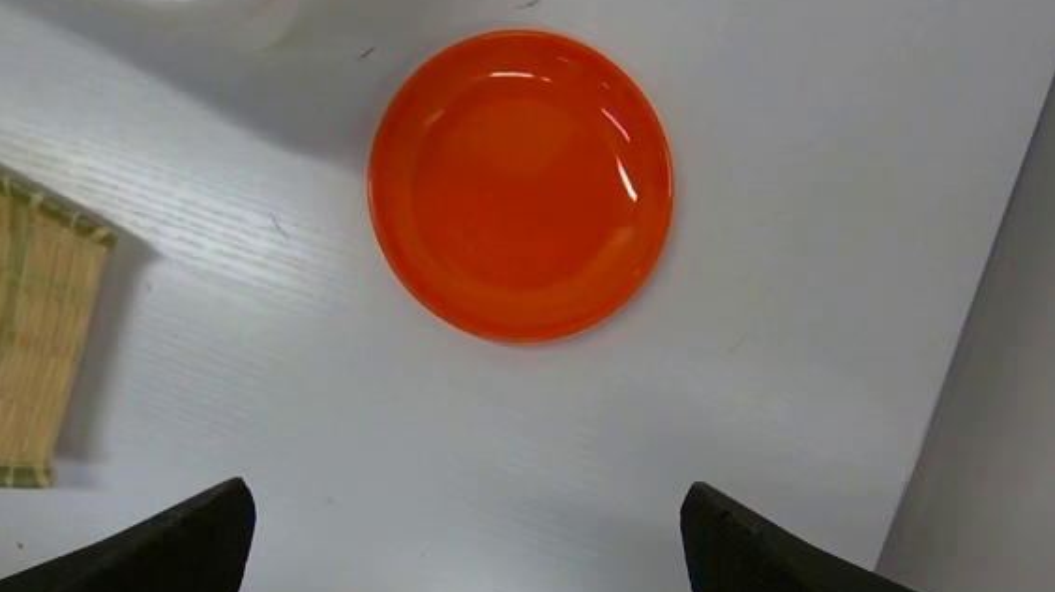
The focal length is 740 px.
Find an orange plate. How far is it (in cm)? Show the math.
Pixel: (521, 173)
Endpoints: (521, 30), (521, 341)
Apparent span = 341 - 30 = 311 px
Actual span ≈ 15.0 cm
Distance from the camera = focal length × actual span / apparent span = 740 × 15.0 / 311 = 35.7 cm
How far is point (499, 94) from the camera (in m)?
0.362
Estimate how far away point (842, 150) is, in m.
0.384
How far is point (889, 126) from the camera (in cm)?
38.5
